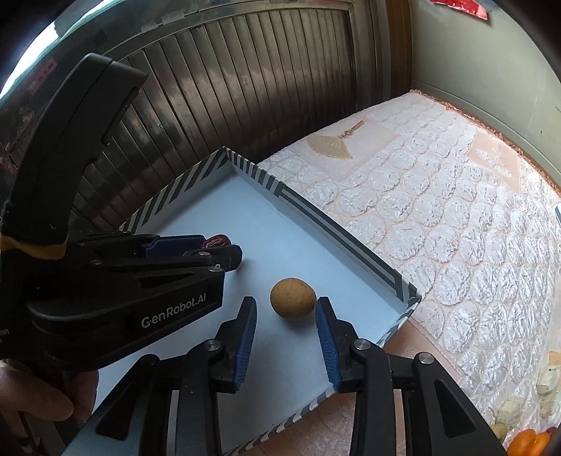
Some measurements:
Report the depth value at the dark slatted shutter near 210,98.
24.6 cm.

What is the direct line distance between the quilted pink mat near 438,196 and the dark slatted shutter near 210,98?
31.8 cm.

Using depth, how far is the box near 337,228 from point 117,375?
23.3 cm.

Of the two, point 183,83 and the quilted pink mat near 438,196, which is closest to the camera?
The quilted pink mat near 438,196.

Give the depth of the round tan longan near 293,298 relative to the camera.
12.0 cm.

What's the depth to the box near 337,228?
13.3 cm.

